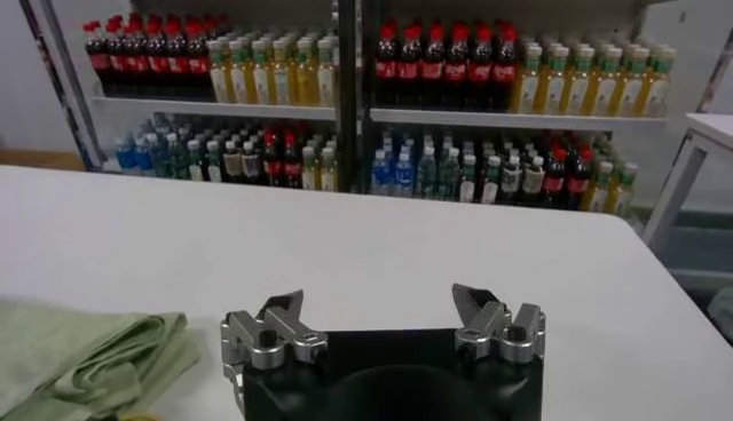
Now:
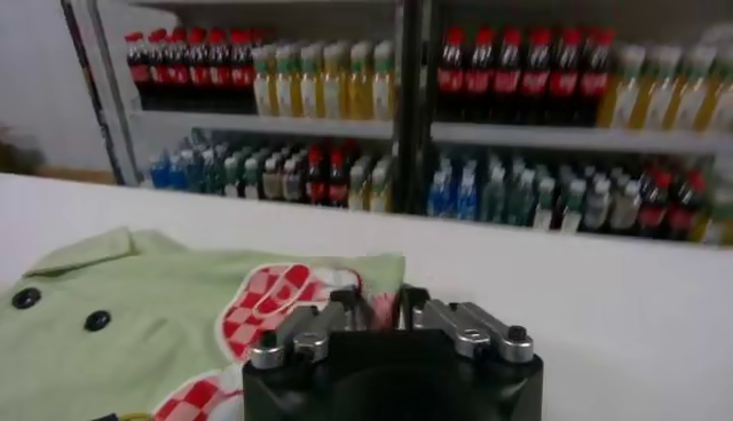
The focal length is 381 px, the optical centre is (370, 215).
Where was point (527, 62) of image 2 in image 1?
[449, 53]
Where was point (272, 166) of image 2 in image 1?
[232, 147]
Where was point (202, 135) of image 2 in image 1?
[164, 118]
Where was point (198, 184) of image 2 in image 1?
[163, 165]
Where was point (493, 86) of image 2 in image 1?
[421, 74]
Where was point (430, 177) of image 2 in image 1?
[371, 154]
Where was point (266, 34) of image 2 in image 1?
[219, 23]
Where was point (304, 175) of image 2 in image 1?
[261, 155]
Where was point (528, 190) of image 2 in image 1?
[455, 163]
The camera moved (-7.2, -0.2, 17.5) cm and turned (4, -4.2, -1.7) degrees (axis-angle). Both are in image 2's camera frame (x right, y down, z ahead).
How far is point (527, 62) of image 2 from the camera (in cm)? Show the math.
In image 1: (449, 53)
Lens distortion: small
Corrected for the turn = (449, 53) rotated by (-4, 4.2, 1.7) degrees = (480, 84)
Disparity in x = 480 - 527 = -47 px
Pixels from centre = 480 - 370 = 110 px
Depth = (focal length · move right - pixels from centre · move ahead) / disparity = (381 · (-7.2) - 110 · 17.5) / (-47) = (-2743.2 - 1925) / (-47) = -4668.2 / (-47) = 99.3 cm
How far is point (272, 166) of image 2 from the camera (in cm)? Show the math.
In image 1: (232, 147)
Lens distortion: small
Corrected for the turn = (232, 147) rotated by (-4, 4.2, 1.7) degrees = (266, 172)
Disparity in x = 266 - 272 = -6 px, too small to triangulate
Depth by eye ≈ 123.1 cm
